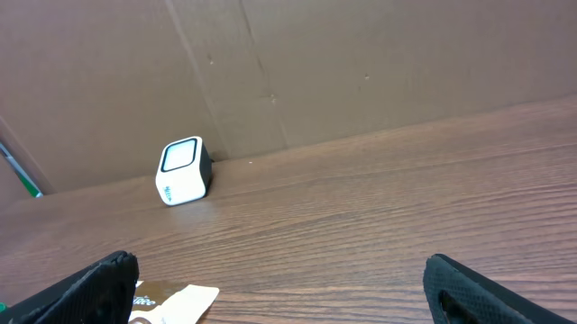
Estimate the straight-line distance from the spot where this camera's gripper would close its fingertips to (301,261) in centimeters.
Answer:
26.7

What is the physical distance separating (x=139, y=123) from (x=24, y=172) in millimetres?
484

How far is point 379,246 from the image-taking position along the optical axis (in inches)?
13.19

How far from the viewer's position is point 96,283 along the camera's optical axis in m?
0.075

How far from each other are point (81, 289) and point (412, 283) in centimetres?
28.5

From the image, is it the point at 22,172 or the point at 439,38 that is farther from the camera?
the point at 22,172

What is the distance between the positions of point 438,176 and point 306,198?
0.195 meters

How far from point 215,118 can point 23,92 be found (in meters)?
0.511

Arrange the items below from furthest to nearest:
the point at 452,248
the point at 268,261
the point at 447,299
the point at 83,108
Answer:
the point at 83,108 > the point at 268,261 > the point at 452,248 > the point at 447,299

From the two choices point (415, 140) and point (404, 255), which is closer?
point (404, 255)

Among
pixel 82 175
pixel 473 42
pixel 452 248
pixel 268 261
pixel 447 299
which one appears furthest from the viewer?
pixel 82 175

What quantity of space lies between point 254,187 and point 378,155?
23.2cm

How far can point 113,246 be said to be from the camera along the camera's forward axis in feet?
1.643

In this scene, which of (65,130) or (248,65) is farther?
(65,130)

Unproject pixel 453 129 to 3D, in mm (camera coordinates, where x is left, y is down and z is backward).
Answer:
(-305, -58, -527)

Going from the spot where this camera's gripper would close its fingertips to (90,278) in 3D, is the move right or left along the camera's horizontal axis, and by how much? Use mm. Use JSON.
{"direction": "left", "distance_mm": 49}

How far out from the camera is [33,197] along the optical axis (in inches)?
37.48

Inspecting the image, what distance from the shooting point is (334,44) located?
0.547 m

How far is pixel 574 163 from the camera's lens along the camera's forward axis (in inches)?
14.26

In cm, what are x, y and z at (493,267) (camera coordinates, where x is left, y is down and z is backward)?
(-19.4, 10.0, -27.1)

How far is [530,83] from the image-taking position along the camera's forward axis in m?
0.519

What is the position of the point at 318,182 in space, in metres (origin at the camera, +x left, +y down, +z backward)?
(-0.056, 0.036, -0.497)

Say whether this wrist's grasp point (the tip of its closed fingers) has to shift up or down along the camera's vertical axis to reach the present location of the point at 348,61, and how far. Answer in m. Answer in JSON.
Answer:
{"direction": "up", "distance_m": 0.224}

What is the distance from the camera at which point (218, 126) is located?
2.217 feet

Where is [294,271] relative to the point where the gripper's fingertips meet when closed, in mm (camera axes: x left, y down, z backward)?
(-10, 93, -243)

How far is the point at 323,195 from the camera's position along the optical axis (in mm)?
457

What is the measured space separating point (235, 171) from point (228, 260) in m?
0.272
